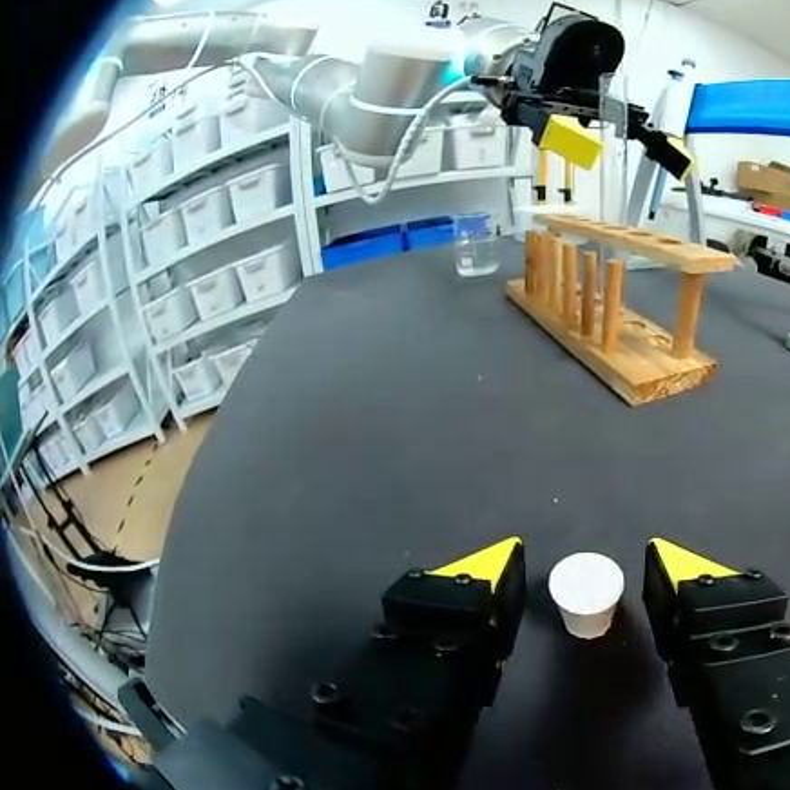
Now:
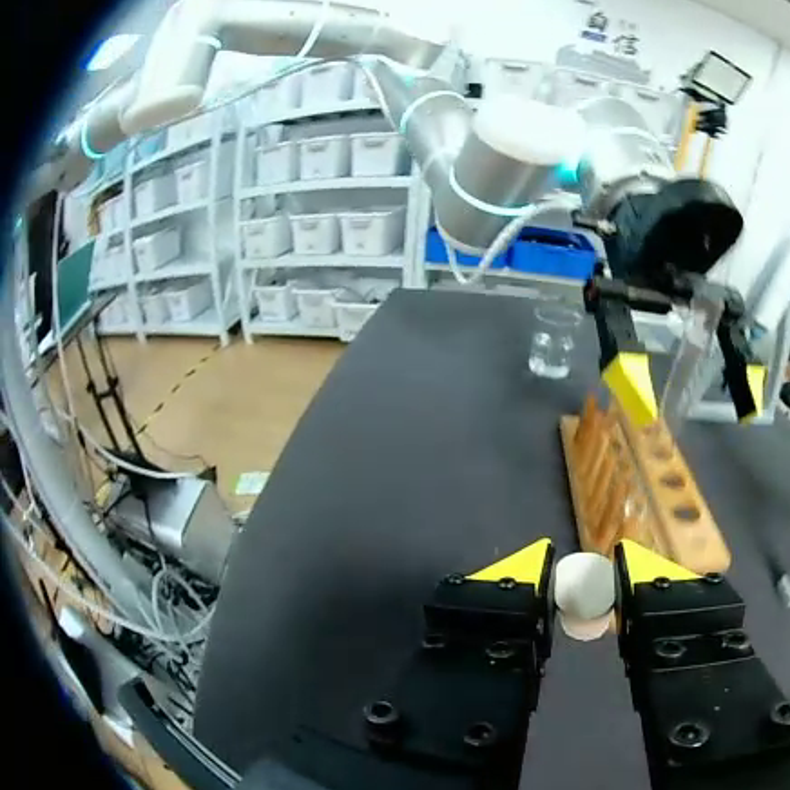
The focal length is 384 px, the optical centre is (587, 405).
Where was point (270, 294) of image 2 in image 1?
[189, 371]
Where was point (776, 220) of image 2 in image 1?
hidden
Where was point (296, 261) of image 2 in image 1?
[204, 327]
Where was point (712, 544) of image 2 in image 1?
[705, 253]
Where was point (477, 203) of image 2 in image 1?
[382, 109]
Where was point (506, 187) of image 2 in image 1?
[406, 92]
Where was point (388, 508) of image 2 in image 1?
[348, 388]
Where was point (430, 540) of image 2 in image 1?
[402, 395]
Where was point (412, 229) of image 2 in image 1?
[306, 251]
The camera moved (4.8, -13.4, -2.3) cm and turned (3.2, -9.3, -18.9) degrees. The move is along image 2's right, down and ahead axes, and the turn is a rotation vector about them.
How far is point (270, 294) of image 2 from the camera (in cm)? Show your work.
Match in image 1: (189, 371)
Lens distortion: too large to triangulate
Depth ≈ 158.7 cm
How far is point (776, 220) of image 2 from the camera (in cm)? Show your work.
Match in image 1: hidden, so can't triangulate
Depth ≈ 237.6 cm
